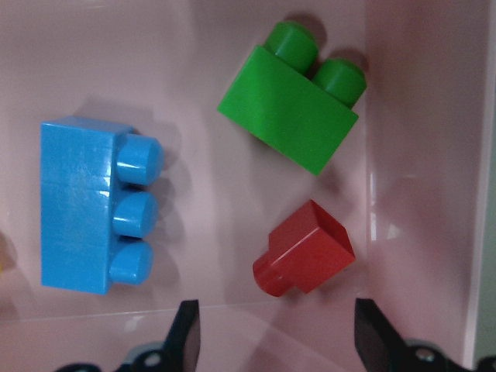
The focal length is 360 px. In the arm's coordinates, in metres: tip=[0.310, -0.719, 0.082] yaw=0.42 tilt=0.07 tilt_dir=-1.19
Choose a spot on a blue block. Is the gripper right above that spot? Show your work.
Blue block: pixel (97, 217)
Spot straight below the gripper: (270, 271)
Error right in the picture ≈ -0.093 m
Error up in the picture ≈ 0.036 m
Picture right, in the arm's axes = (cos(yaw), sin(yaw)) = (cos(0.42), sin(0.42)) = (0.913, 0.408)
Picture up, in the arm's axes = (-sin(yaw), cos(yaw)) = (-0.408, 0.913)
Move = error right · picture right + error up · picture up = -0.093 · (0.913, 0.408) + 0.036 · (-0.408, 0.913) = (-0.100, -0.005) m
Target = tip + move = (0.310, -0.719) + (-0.100, -0.005) = (0.210, -0.724) m
Length of the move = √((-0.100)² + (-0.005)²) = 0.100 m
Lined up (within 0.02 m)? 0.100 ≥ 0.02, so no
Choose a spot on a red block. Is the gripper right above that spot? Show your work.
Red block: pixel (311, 248)
Spot straight below the gripper: (270, 271)
Error right in the picture ≈ 0.022 m
Error up in the picture ≈ 0.015 m
Picture right, in the arm's axes = (cos(yaw), sin(yaw)) = (cos(0.42), sin(0.42)) = (0.913, 0.408)
Picture up, in the arm's axes = (-sin(yaw), cos(yaw)) = (-0.408, 0.913)
Move = error right · picture right + error up · picture up = 0.022 · (0.913, 0.408) + 0.015 · (-0.408, 0.913) = (0.014, 0.023) m
Target = tip + move = (0.310, -0.719) + (0.014, 0.023) = (0.324, -0.696) m
Length of the move = √(0.014² + 0.023²) = 0.027 m
Lined up (within 0.02 m)? 0.027 ≥ 0.02, so no
